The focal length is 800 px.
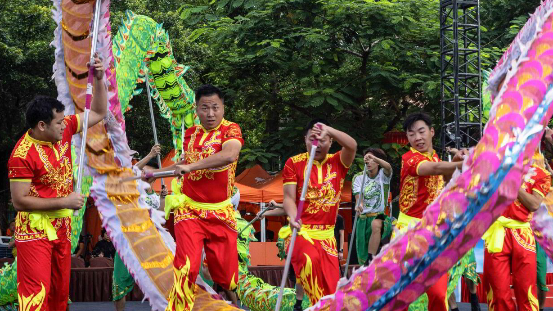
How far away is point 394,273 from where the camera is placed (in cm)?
401

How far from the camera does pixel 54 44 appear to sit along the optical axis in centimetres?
636

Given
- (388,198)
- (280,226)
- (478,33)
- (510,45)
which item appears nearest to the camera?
(510,45)

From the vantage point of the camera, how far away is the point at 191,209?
5.37m

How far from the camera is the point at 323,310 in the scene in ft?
14.5

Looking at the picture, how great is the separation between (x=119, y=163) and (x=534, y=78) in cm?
349

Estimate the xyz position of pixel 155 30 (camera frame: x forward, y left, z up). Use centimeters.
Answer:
(746, 113, 117)

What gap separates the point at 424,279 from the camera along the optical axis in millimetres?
3976

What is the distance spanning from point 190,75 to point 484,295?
7263 mm

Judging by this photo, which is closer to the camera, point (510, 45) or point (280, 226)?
point (510, 45)

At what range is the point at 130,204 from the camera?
20.6 feet

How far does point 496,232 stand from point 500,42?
9.06 meters

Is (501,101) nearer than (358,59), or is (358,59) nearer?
(501,101)

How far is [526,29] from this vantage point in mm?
4581

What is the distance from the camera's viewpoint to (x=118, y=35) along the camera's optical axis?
23.6 feet

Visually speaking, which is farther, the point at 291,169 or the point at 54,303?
the point at 291,169

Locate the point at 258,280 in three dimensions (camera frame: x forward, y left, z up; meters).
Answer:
(7.44, 0.16, -1.16)

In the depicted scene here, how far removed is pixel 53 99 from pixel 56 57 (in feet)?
4.68

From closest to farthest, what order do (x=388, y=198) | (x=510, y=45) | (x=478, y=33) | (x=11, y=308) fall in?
(x=510, y=45) < (x=11, y=308) < (x=388, y=198) < (x=478, y=33)

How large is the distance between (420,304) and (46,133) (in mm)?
3184

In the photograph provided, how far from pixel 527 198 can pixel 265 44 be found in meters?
8.11

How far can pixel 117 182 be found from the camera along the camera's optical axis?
6.26 m

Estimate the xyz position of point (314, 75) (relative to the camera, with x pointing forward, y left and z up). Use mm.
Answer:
(13285, -640, 1334)
